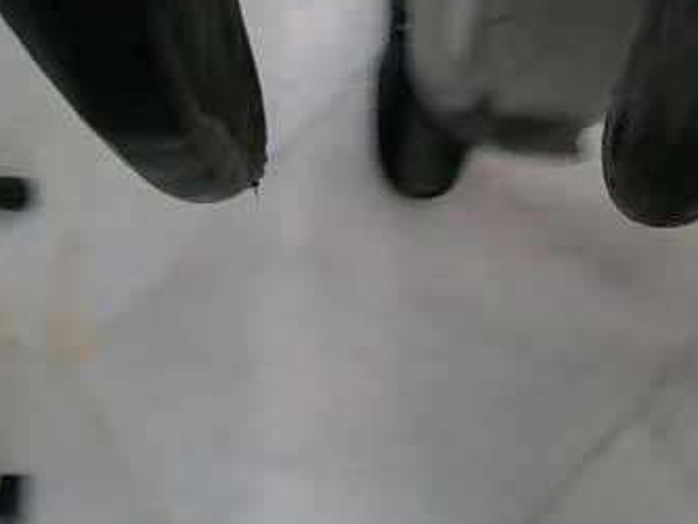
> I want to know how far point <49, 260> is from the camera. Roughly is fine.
605 mm
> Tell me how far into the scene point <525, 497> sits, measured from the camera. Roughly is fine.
590 mm
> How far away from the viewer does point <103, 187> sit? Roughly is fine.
606 mm
